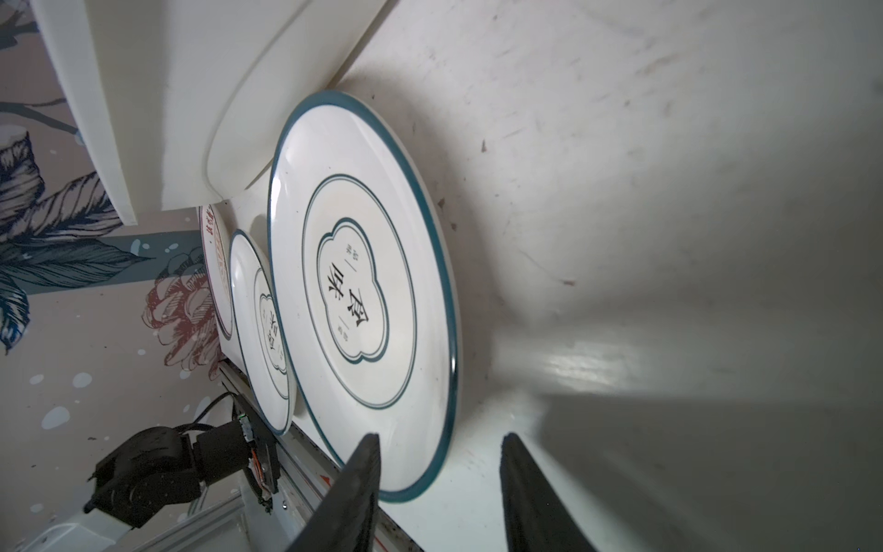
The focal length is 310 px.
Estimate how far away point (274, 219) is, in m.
0.204
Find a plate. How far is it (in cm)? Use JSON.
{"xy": [363, 280], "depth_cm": 15.4}
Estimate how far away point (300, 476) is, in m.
0.319
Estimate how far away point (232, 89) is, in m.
0.120
